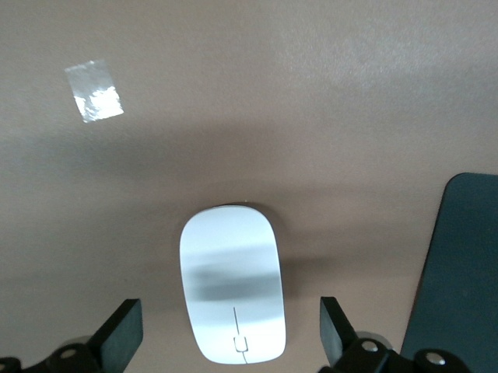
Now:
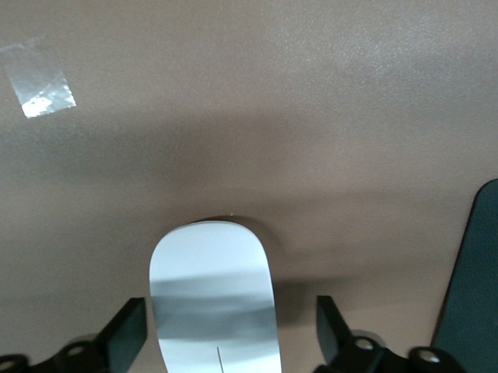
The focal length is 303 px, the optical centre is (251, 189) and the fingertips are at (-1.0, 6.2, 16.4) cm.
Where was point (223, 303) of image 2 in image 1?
[238, 273]
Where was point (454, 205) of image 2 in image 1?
[427, 194]
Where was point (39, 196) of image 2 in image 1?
[90, 185]
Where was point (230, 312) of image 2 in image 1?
[244, 280]
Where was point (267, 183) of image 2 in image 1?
[274, 175]
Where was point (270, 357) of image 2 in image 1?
[276, 319]
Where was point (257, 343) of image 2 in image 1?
[266, 307]
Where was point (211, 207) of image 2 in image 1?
[229, 194]
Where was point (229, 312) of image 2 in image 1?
[243, 280]
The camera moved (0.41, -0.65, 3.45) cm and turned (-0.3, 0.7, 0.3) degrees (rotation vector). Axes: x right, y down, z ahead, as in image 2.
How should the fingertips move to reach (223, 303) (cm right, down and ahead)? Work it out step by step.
Same point in image 1: (238, 273)
Lens distortion: small
Without the rotation = (238, 273) rotated by (0.3, -0.7, -0.3) degrees = (235, 271)
Shift in y = 271 − 303 = -32 px
Pixels from centre = 271 − 189 = 82 px
Depth = (focal length × move down − pixels from centre × move ahead) / shift = (303 × (-0.65) − 82 × 3.45) / (-32) = (-196.95 − 282.9) / (-32) = -479.85 / (-32) = 15.0 cm
Right of the camera = (x − centre x) × depth / focal length = (223 − 251) × 15.0 / 303 = -1.4 cm
Down from the camera = (y − centre y) × depth / focal length = (303 − 189) × 15.0 / 303 = 5.6 cm
Offset = (right, down, depth) − fingertips = (-1.4, 5.6, 15.0) − (-1.0, 6.2, 16.4) = (-0.4, -0.6, -1.4) cm
Between the fingers? yes
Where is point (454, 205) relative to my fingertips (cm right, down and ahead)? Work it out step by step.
Same point in image 1: (427, 194)
Lens distortion: small
Without the rotation = (427, 194) rotated by (0.3, -0.7, -0.3) degrees = (422, 191)
Shift in x = 422 − 454 = -32 px
Pixels from centre = 422 − 251 = 171 px
Depth = (focal length × move right − pixels from centre × move ahead) / shift = (303 × 0.41 − 171 × 3.45) / (-32) = (124.23 − 589.95) / (-32) = -465.72 / (-32) = 14.6 cm
Right of the camera = (x − centre x) × depth / focal length = (454 − 251) × 14.6 / 303 = 9.8 cm
Down from the camera = (y − centre y) × depth / focal length = (205 − 189) × 14.6 / 303 = 0.8 cm
Offset = (right, down, depth) − fingertips = (9.8, 0.8, 14.6) − (-1.0, 6.2, 16.4) = (10.8, -5.4, -1.8) cm
Between the fingers? no
